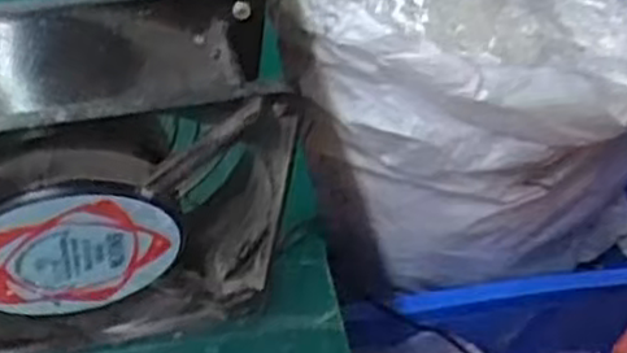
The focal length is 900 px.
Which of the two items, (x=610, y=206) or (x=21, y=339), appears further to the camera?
(x=610, y=206)

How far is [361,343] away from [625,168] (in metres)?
0.422

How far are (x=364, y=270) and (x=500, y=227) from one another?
0.149 m

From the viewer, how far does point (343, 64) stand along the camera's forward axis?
2.624ft

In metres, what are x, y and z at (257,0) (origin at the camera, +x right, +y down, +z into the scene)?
(-0.014, -0.045, 0.227)

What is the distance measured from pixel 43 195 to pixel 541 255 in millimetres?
931

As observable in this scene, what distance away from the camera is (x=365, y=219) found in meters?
0.940

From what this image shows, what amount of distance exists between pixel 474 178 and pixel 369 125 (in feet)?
0.418

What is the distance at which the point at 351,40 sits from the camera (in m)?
0.774

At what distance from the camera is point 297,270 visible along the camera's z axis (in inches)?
12.51

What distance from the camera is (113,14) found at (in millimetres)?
214

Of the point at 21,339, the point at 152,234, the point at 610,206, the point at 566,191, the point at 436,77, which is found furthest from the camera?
the point at 610,206

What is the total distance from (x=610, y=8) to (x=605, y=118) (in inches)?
8.57

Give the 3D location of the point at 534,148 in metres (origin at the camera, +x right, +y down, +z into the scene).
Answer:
(0.205, -0.026, 0.864)

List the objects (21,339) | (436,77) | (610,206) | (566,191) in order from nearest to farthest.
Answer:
(21,339)
(436,77)
(566,191)
(610,206)

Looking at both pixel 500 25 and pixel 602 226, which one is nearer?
pixel 500 25

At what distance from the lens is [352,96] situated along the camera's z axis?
0.836 m

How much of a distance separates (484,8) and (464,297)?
0.284 metres

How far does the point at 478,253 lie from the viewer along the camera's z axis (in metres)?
0.979

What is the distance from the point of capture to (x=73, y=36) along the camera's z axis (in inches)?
8.21

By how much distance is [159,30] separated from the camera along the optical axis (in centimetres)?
22.4

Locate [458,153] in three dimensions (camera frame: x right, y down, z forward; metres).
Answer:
(0.133, -0.021, 0.844)
